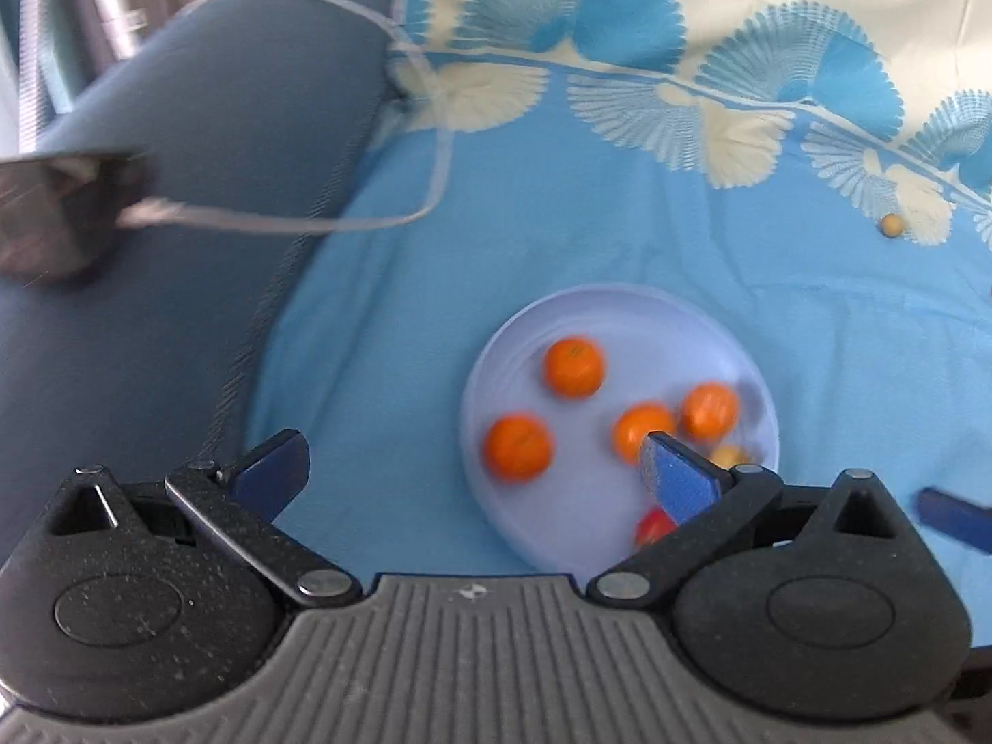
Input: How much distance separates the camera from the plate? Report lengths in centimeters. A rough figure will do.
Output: 26 centimetres
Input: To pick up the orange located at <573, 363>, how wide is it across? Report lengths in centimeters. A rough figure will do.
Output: 4 centimetres
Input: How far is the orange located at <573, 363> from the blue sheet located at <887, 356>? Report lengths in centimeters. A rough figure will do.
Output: 29 centimetres
